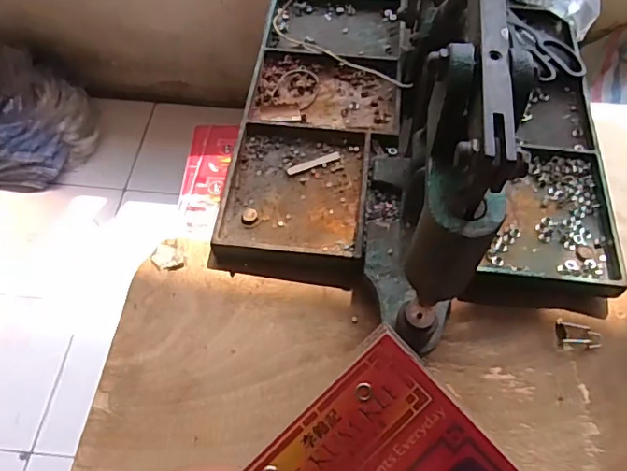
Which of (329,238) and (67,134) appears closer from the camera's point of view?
(329,238)

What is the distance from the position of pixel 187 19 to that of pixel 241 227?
1.067 metres

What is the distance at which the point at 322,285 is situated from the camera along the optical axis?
0.477 meters

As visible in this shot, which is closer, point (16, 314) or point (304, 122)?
point (304, 122)

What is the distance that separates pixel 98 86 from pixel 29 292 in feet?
2.199

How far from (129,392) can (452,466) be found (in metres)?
0.273

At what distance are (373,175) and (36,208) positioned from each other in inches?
47.31

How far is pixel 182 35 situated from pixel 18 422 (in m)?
0.997

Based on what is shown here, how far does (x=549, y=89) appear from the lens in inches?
22.44

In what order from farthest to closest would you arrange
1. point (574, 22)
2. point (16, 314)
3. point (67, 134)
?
point (67, 134)
point (16, 314)
point (574, 22)

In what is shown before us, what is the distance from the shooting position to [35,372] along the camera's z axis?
1.167 m

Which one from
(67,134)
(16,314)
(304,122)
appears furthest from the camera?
(67,134)

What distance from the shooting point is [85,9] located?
4.631 feet

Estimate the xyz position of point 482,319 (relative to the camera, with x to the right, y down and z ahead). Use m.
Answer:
(0.145, 0.072, 0.458)

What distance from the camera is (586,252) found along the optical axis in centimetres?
47.3

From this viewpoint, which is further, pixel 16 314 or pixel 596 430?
pixel 16 314

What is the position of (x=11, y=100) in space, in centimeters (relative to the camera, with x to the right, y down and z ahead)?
(-85.3, -38.3, 151.4)

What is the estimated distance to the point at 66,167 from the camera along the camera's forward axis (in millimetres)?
1466

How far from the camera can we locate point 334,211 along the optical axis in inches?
19.52

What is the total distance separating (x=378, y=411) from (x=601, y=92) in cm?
120.2

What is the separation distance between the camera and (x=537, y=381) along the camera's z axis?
1.424 ft

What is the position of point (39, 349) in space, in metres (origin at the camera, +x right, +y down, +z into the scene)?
(-0.601, 0.249, 1.189)

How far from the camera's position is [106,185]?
1.466 m
